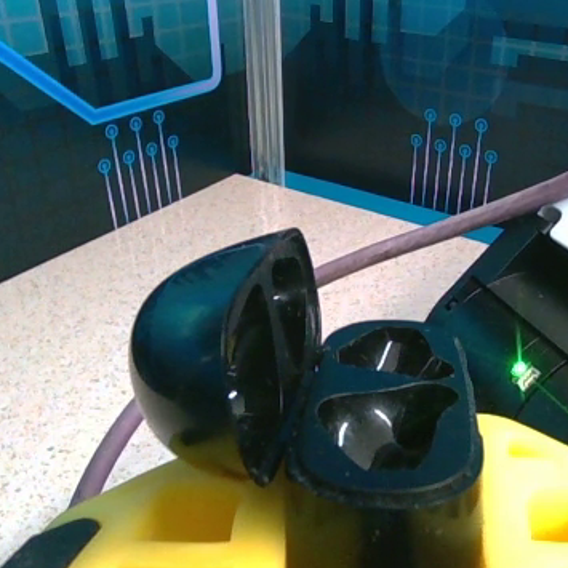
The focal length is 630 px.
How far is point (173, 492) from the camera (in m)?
0.068
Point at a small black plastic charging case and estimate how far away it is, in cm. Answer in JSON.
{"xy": [368, 415], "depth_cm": 7.5}
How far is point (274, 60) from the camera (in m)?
0.923
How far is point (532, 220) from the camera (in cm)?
19.8
